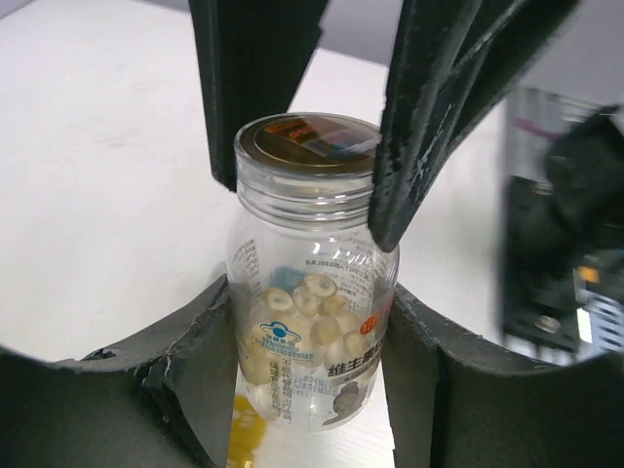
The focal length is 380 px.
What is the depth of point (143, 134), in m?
0.43
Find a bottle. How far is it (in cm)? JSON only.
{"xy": [310, 278], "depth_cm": 9.4}
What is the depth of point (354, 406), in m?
0.12
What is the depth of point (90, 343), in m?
0.30
